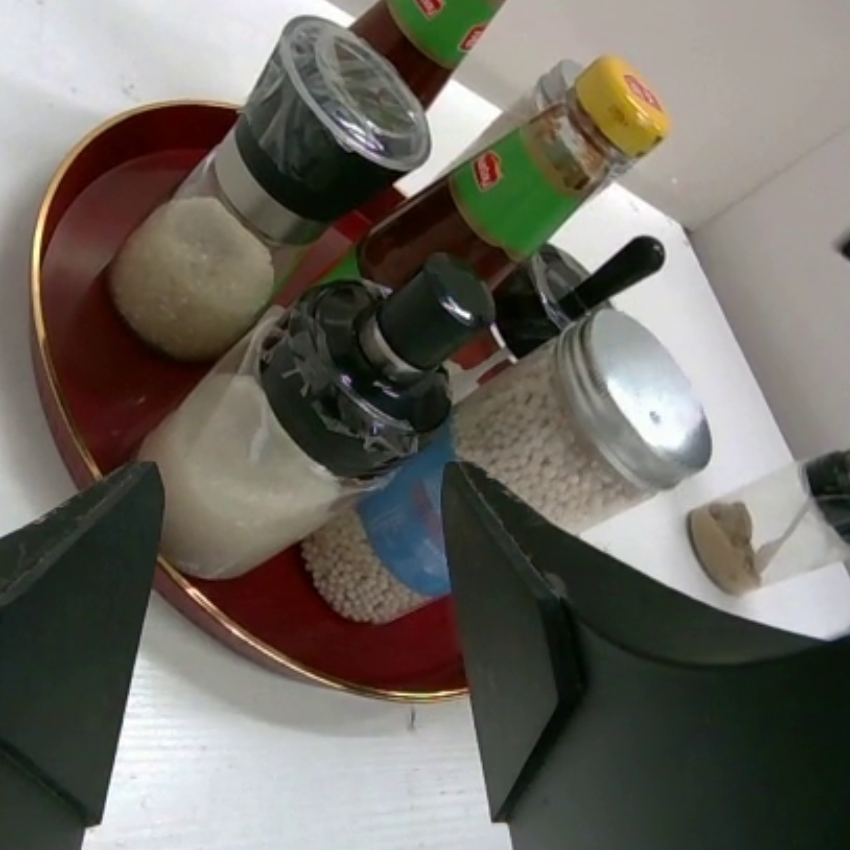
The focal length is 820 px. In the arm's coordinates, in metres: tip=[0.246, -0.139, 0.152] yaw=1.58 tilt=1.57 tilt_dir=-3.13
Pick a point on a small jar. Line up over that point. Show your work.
Small jar: at (587, 429)
Going straight down, the gripper lands at: (9, 694)
Offset right in the image: about 0.101 m
Offset up in the image: about 0.058 m
Image right, in the arm's axes = (cos(yaw), sin(yaw)) = (cos(1.58), sin(1.58)) = (-0.009, 1.000)
Image up, in the arm's axes = (-sin(yaw), cos(yaw)) = (-1.000, -0.009)
Move = offset right * image right + offset up * image up = 0.101 * (-0.009, 1.000) + 0.058 * (-1.000, -0.009) = (-0.059, 0.100) m
New position = tip + move = (0.246, -0.139) + (-0.059, 0.100) = (0.187, -0.039) m
Distance to move = sqrt((-0.059)^2 + 0.100^2) = 0.116 m
Lined up already (within 0.02 m)? 0.116 >= 0.02, so no
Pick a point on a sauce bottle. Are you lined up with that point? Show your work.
Sauce bottle: at (496, 209)
Going straight down, the gripper lands at: (9, 694)
Offset right in the image: about 0.075 m
Offset up in the image: about 0.136 m
Image right, in the arm's axes = (cos(yaw), sin(yaw)) = (cos(1.58), sin(1.58)) = (-0.009, 1.000)
Image up, in the arm's axes = (-sin(yaw), cos(yaw)) = (-1.000, -0.009)
Move = offset right * image right + offset up * image up = 0.075 * (-0.009, 1.000) + 0.136 * (-1.000, -0.009) = (-0.137, 0.074) m
New position = tip + move = (0.246, -0.139) + (-0.137, 0.074) = (0.109, -0.065) m
Distance to move = sqrt((-0.137)^2 + 0.074^2) = 0.156 m
Lined up (within 0.02 m)? 0.156 >= 0.02, so no
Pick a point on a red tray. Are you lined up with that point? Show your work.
Red tray: at (268, 612)
Going straight down, the gripper lands at: (9, 694)
Offset right in the image: about 0.086 m
Offset up in the image: about 0.048 m
Image right, in the arm's axes = (cos(yaw), sin(yaw)) = (cos(1.58), sin(1.58)) = (-0.009, 1.000)
Image up, in the arm's axes = (-sin(yaw), cos(yaw)) = (-1.000, -0.009)
Move = offset right * image right + offset up * image up = 0.086 * (-0.009, 1.000) + 0.048 * (-1.000, -0.009) = (-0.049, 0.086) m
New position = tip + move = (0.246, -0.139) + (-0.049, 0.086) = (0.197, -0.053) m
Distance to move = sqrt((-0.049)^2 + 0.086^2) = 0.099 m
Lined up (within 0.02 m)? 0.099 >= 0.02, so no
